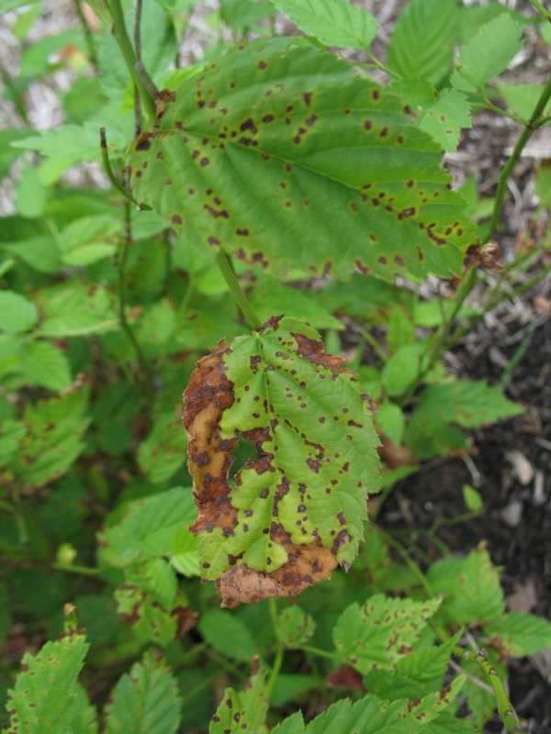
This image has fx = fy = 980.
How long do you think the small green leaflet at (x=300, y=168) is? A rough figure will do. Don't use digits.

Sixty-four millimetres.

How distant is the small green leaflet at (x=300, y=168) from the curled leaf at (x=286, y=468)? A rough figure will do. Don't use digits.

Sixty-one millimetres.

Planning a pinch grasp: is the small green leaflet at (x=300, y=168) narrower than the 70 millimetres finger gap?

Yes.

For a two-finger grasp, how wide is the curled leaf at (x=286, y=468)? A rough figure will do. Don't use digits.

Thirty-eight millimetres.

